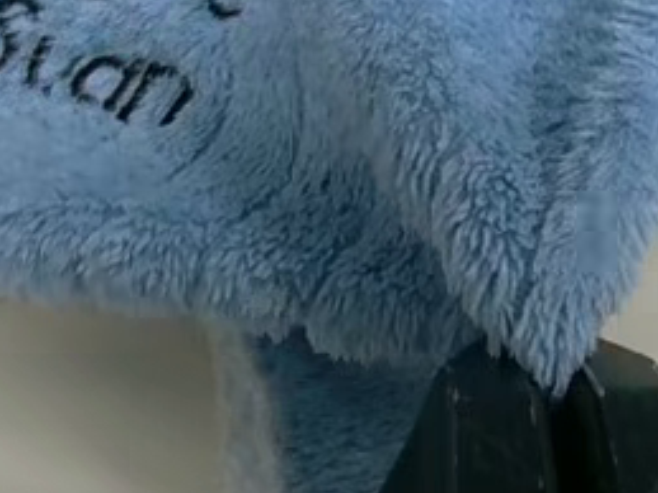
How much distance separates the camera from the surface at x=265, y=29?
Approximately 12.4 cm
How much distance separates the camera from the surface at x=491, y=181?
Approximately 8.8 cm
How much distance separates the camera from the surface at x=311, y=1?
Approximately 11.3 cm
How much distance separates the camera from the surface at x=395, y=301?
Approximately 9.8 cm
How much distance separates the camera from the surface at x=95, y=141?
Approximately 13.2 cm
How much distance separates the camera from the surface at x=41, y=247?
Approximately 12.4 cm
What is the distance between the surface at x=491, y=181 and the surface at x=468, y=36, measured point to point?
Approximately 1.9 cm
